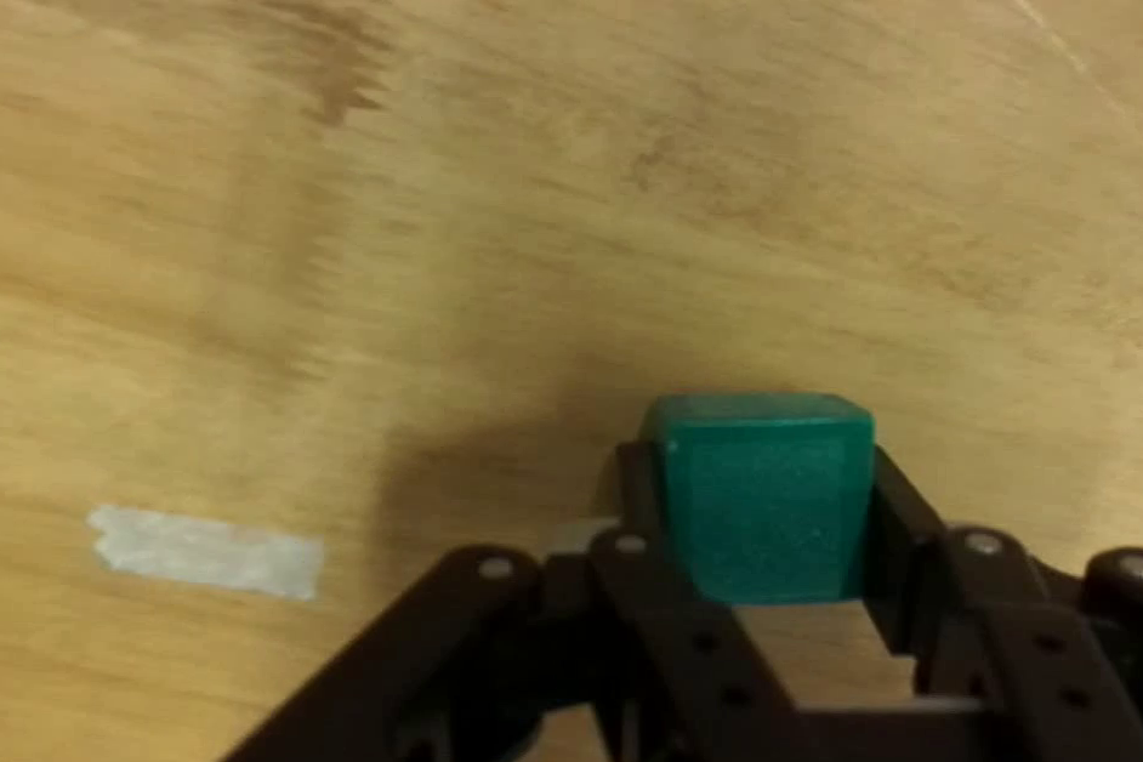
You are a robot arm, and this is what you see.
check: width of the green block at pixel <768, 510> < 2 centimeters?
nope
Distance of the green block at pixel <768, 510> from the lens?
roughly 14.7 centimeters
